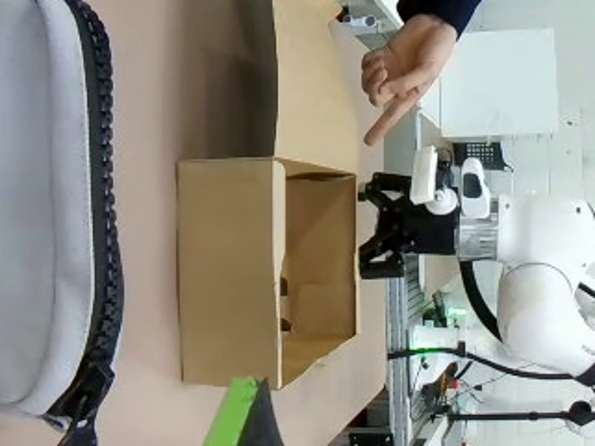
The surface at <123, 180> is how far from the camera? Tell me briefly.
Approximately 470 millimeters.
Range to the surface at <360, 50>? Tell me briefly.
1039 millimeters or so.
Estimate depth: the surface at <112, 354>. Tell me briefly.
Roughly 319 millimeters.
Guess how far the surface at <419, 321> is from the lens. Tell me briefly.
Looks like 2122 millimeters.
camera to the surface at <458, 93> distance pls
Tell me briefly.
2272 millimeters or so.
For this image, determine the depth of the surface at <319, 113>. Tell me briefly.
That's 601 millimeters.
